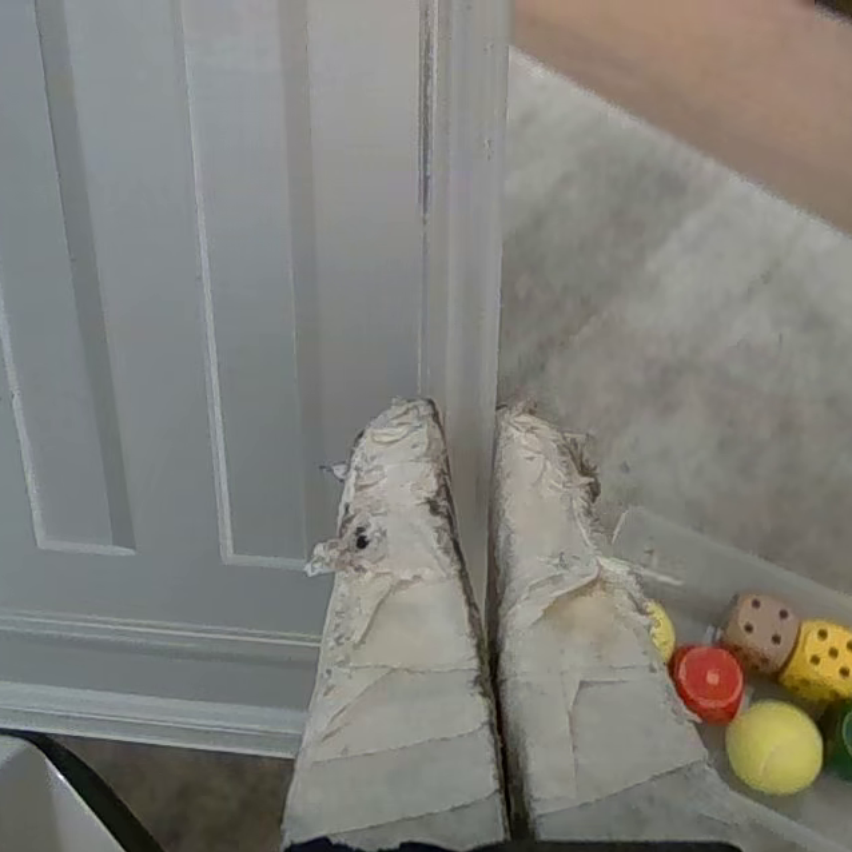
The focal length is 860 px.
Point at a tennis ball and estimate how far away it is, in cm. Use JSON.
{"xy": [773, 748], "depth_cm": 62.1}
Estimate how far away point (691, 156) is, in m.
0.96
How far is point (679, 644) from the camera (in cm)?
69.4
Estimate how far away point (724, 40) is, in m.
1.05
